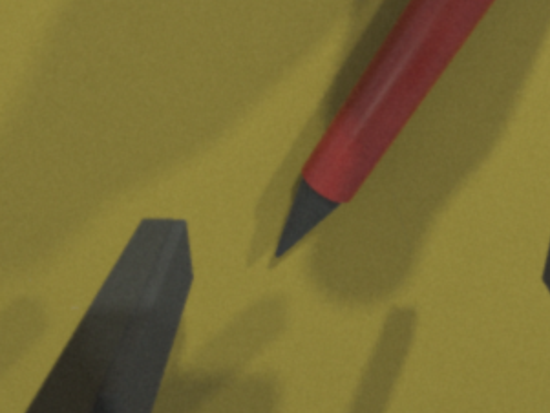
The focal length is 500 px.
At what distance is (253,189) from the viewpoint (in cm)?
14.5

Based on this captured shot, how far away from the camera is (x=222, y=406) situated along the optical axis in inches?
7.69

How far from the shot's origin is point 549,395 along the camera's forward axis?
0.597 ft

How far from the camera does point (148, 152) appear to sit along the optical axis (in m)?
0.141

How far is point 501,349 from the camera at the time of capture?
17.2cm

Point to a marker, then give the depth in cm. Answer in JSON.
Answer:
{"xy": [424, 39], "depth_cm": 10.3}

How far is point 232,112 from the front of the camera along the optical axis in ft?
0.435
